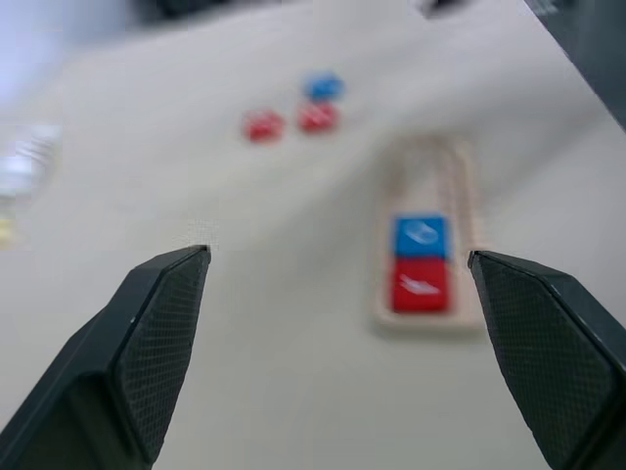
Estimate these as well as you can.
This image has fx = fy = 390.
Work out how far the surface at (x=590, y=400) is from the camera's viewpoint.

6.0 centimeters.

Work out how far the surface at (x=469, y=215) is from the camera's viewpoint.

21.3 centimeters.

Work out how far the surface at (x=445, y=226) is from the camera's viewpoint.

21.6 centimeters.

Work out how far the surface at (x=142, y=321) is from the camera's viewpoint.

6.4 centimeters.

Work out how far the surface at (x=269, y=139) is from the camera's viewpoint.

32.7 centimeters.

Work out how far the surface at (x=145, y=333) is from the camera's viewpoint.

6.4 centimeters.

